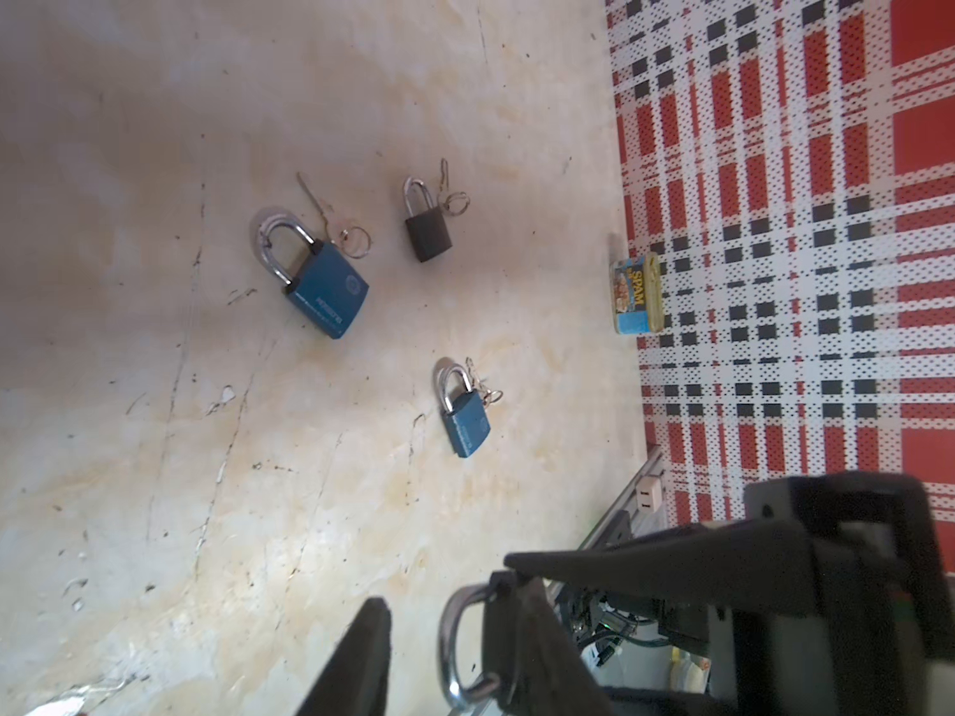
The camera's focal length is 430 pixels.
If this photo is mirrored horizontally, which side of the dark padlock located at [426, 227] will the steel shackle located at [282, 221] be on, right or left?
Right.
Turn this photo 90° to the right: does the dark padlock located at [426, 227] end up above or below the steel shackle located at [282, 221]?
Below.
